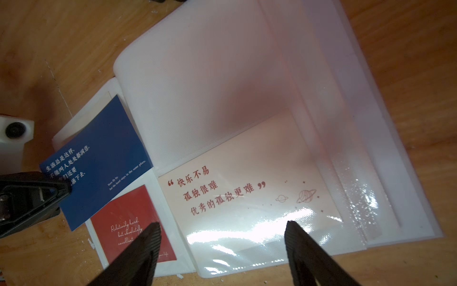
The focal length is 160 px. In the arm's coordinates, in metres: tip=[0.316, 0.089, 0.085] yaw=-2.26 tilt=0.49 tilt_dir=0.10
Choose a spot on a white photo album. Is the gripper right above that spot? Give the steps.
White photo album: pixel (210, 86)
Where the gripper would land: (247, 191)
Gap right in the picture ~ -0.039 m
Gap up in the picture ~ 0.091 m
Picture right, in the arm's axes = (cos(yaw), sin(yaw)) = (cos(-2.26), sin(-2.26)) = (-0.636, -0.772)
Picture up, in the arm's axes = (-sin(yaw), cos(yaw)) = (0.772, -0.636)
Move = gap right * picture right + gap up * picture up = -0.039 * (-0.636, -0.772) + 0.091 * (0.772, -0.636) = (0.095, -0.028) m
Goal = tip + move = (0.316, 0.089) + (0.095, -0.028) = (0.411, 0.061) m
Distance to move = sqrt(0.095**2 + (-0.028)**2) = 0.099 m
Lined up (within 0.02 m)? 0.099 >= 0.02, so no
